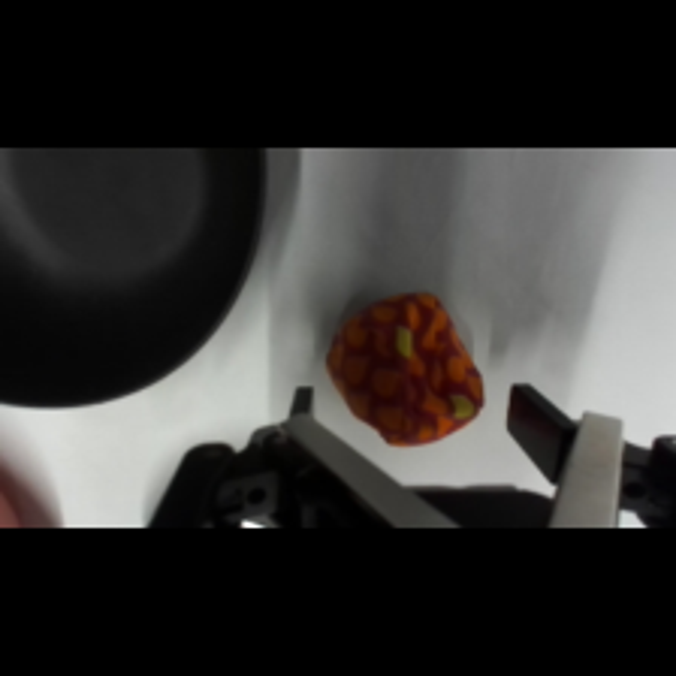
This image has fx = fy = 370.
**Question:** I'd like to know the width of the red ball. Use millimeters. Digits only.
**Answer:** 52

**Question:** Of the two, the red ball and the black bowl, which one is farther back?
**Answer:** black bowl

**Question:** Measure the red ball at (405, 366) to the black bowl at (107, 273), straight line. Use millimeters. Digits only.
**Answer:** 146

